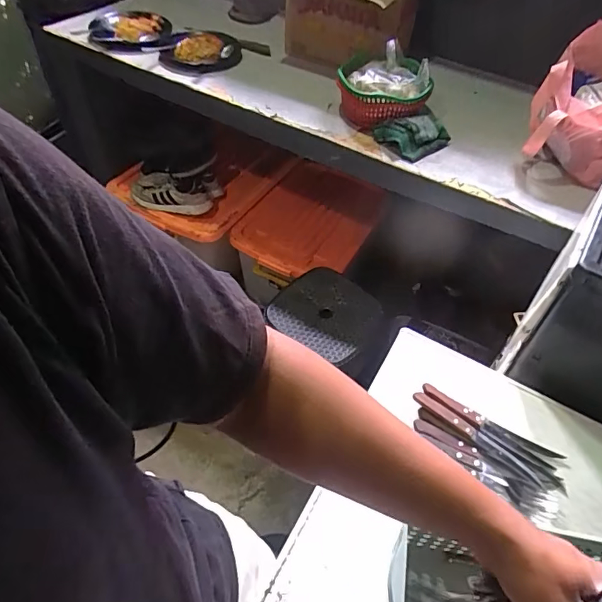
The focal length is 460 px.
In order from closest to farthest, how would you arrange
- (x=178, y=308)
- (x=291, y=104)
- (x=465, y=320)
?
(x=178, y=308)
(x=291, y=104)
(x=465, y=320)

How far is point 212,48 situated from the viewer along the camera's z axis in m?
1.382

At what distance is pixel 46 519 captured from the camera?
0.627 feet

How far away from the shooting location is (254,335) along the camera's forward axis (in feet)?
1.076

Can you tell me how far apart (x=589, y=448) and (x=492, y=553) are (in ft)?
1.411

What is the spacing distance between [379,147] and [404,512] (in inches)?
34.75

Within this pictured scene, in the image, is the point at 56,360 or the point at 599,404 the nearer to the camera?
the point at 56,360

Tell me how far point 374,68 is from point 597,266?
2.472ft

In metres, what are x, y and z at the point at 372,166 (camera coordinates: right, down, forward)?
(0.173, -0.324, 1.080)

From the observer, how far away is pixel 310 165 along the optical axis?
66.91 inches

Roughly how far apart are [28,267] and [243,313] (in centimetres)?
15.4

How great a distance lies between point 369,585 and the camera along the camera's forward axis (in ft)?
1.773

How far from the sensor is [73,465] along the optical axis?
20.6 centimetres

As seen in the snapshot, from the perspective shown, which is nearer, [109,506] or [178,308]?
[109,506]

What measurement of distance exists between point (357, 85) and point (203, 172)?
71.1 cm

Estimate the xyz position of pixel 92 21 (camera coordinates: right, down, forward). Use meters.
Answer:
(-0.696, -0.944, 1.549)

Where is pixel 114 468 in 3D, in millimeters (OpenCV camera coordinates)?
(-92, 83, 244)

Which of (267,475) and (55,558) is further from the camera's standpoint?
(267,475)

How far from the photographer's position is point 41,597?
193 millimetres

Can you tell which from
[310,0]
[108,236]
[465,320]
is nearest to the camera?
[108,236]

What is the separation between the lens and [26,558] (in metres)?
0.184

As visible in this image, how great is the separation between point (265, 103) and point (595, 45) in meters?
0.819

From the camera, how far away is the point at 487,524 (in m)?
0.347
